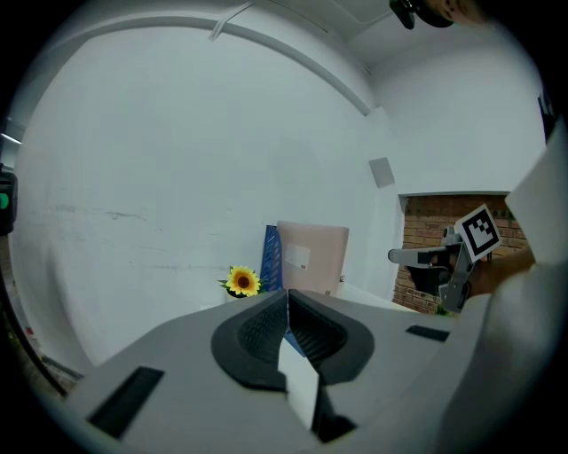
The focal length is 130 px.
What's the distance from my viewpoint to the folder seen at 312,258 (cm)?
Answer:
31.4 cm
depth from camera for the point at 233,112
[cm]
Answer:
39.9 cm
how far away is the point at 274,317 from the camera in this shot
[cm]
Answer:
8.4 cm
Tell me: the point at 294,194 or the point at 216,207, which is nearer the camera?
Answer:
the point at 216,207
How far from the camera would you say the point at 256,125 is (cm)?
Answer:
44.9 cm
From the camera, how far is the point at 311,301 (cm)?
Answer:
8.5 cm
